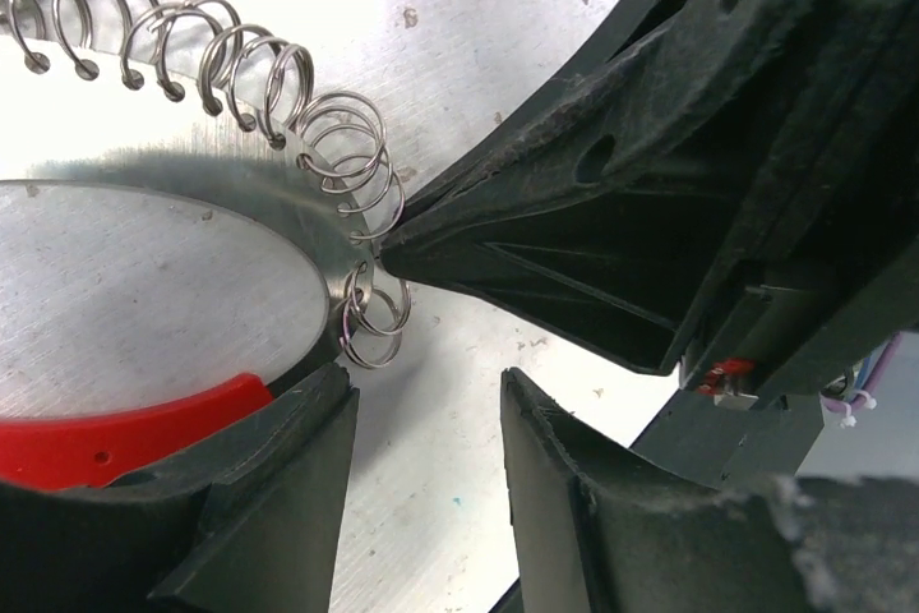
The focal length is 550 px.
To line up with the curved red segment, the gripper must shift left.
